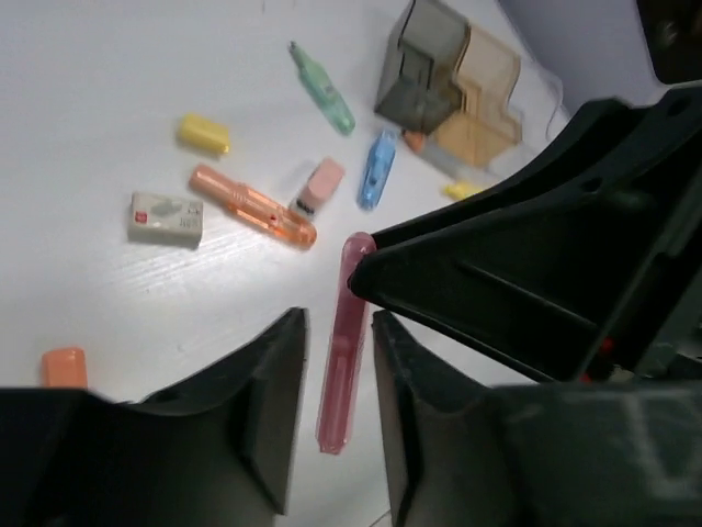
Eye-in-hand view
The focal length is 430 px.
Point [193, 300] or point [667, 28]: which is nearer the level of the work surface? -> It's point [193, 300].
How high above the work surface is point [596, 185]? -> Its height is 27.3 centimeters.
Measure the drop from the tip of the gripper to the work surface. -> I'd estimate 20.7 centimeters.
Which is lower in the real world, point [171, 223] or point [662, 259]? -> It's point [171, 223].
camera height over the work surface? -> It's 33.9 centimeters up.
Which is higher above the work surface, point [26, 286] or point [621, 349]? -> Point [621, 349] is higher.
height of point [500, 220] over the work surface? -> It's 25.3 centimeters up.
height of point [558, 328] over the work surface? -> It's 24.6 centimeters up.
